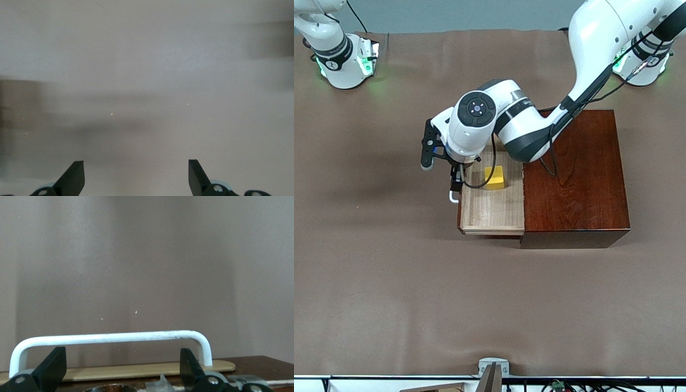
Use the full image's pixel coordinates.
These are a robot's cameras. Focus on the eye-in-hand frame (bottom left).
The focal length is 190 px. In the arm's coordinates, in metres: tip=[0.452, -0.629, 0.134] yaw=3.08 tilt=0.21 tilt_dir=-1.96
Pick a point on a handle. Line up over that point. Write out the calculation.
Handle: at (109, 338)
Going straight down, the gripper lands at: (123, 334)
Error right in the picture ≈ -0.012 m
Error up in the picture ≈ 0.016 m (measured parallel to the ground, though from here the point appears below the landing spot)
Picture right, in the arm's axes = (cos(yaw), sin(yaw)) = (cos(3.08), sin(3.08)) = (-0.998, 0.062)
Picture up, in the arm's axes = (-sin(yaw), cos(yaw)) = (-0.062, -0.998)
Move = error right · picture right + error up · picture up = -0.012 · (-0.998, 0.062) + 0.016 · (-0.062, -0.998) = (0.011, -0.017) m
Goal = tip + move = (0.452, -0.629) + (0.011, -0.017) = (0.463, -0.646) m
Distance to move = √(0.011² + (-0.017)²) = 0.02025 m
Already lined up (within 0.02 m)? 0.02025 ≥ 0.02, so no
